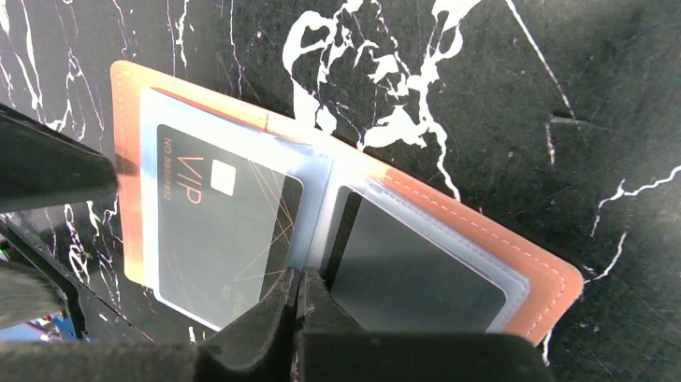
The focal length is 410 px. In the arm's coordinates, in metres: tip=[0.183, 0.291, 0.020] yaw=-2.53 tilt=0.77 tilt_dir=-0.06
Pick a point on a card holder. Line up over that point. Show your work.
Card holder: pixel (539, 282)
Going straight down, the gripper lands at: (312, 267)
Error right in the image ≈ 0.075 m
Error up in the image ≈ 0.023 m, ignoring height (the point only appears below the landing spot because of the viewpoint)
Image right, in the arm's axes = (cos(yaw), sin(yaw)) = (cos(-2.53), sin(-2.53)) = (-0.819, -0.574)
Image up, in the arm's axes = (-sin(yaw), cos(yaw)) = (0.574, -0.819)
Move = error right × image right + error up × image up = 0.075 × (-0.819, -0.574) + 0.023 × (0.574, -0.819) = (-0.048, -0.062) m
Target = tip + move = (0.183, 0.291) + (-0.048, -0.062) = (0.135, 0.229) m
Distance to move = √((-0.048)² + (-0.062)²) = 0.078 m
Lined up before the move (within 0.02 m)? 0.078 ≥ 0.02, so no
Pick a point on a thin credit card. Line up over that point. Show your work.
Thin credit card: pixel (227, 200)
Going straight down, the gripper lands at: (312, 267)
Error right in the image ≈ -0.026 m
Error up in the image ≈ 0.027 m
Image right, in the arm's axes = (cos(yaw), sin(yaw)) = (cos(-2.53), sin(-2.53)) = (-0.819, -0.574)
Image up, in the arm's axes = (-sin(yaw), cos(yaw)) = (0.574, -0.819)
Move = error right × image right + error up × image up = -0.026 × (-0.819, -0.574) + 0.027 × (0.574, -0.819) = (0.037, -0.007) m
Target = tip + move = (0.183, 0.291) + (0.037, -0.007) = (0.220, 0.284) m
Distance to move = √(0.037² + (-0.007)²) = 0.038 m
Lined up before the move (within 0.02 m)? 0.038 ≥ 0.02, so no
